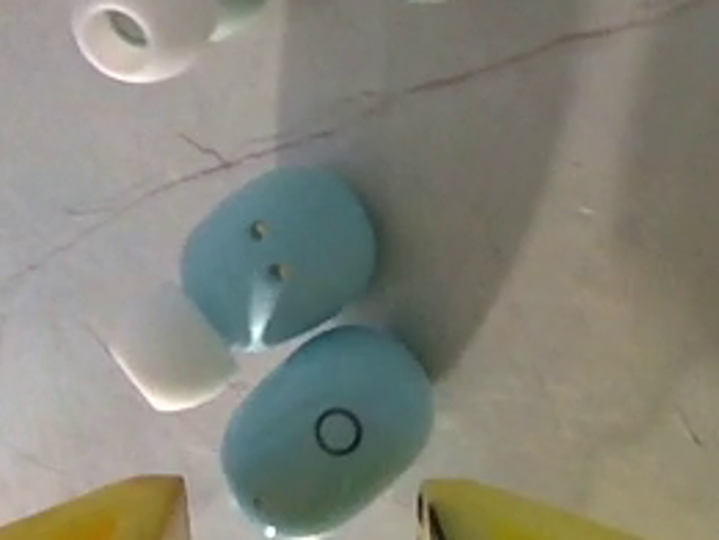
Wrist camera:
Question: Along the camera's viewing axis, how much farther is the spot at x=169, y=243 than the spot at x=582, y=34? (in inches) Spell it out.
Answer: Two inches

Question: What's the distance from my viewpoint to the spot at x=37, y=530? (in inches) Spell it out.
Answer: Three inches

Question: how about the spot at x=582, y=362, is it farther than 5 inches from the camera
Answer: No

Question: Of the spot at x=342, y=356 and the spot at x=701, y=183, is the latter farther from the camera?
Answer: No

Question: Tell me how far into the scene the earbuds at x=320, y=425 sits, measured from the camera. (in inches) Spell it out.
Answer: Four inches

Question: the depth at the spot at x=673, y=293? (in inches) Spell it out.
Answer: Three inches

